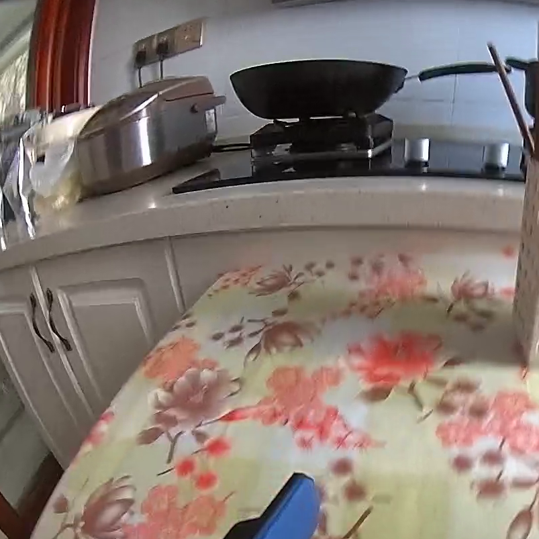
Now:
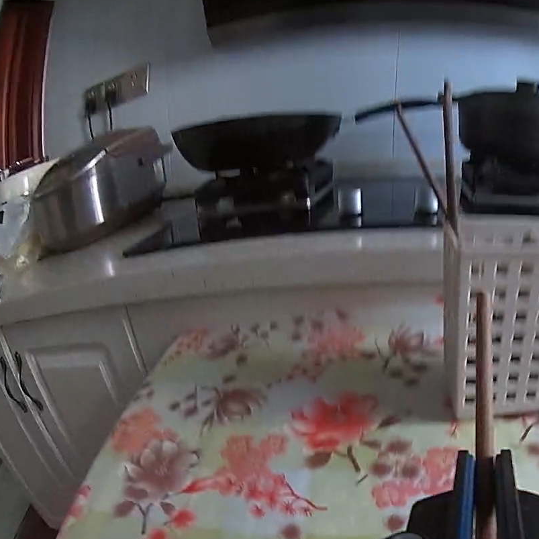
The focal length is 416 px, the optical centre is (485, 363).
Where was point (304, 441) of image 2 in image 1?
[361, 375]
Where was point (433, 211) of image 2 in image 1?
[502, 166]
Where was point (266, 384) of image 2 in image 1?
[321, 319]
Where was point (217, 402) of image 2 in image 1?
[266, 333]
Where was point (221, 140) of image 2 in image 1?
[283, 85]
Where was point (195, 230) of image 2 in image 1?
[249, 172]
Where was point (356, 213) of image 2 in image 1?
[422, 162]
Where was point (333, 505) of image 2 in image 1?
[391, 441]
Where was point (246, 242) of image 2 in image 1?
[306, 181]
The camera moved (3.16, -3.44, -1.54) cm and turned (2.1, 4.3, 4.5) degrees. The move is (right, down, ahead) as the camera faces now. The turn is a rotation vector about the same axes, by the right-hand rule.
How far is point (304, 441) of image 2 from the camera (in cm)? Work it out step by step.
Same point in image 1: (361, 375)
Lens distortion: too large to triangulate
Depth ≈ 30.4 cm
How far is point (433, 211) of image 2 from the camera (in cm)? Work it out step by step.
Same point in image 1: (502, 166)
Lens distortion: too large to triangulate
Depth ≈ 51.1 cm
